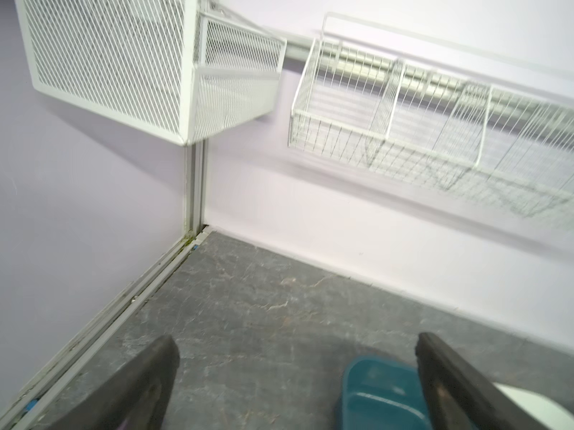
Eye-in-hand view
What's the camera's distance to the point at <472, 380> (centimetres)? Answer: 6.9
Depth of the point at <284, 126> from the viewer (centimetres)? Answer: 47.3
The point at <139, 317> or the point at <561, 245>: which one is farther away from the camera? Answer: point at <561, 245>
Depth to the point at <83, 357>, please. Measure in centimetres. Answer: 31.6
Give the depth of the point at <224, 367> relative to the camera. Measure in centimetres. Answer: 33.9
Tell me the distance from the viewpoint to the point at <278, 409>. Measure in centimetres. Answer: 31.1
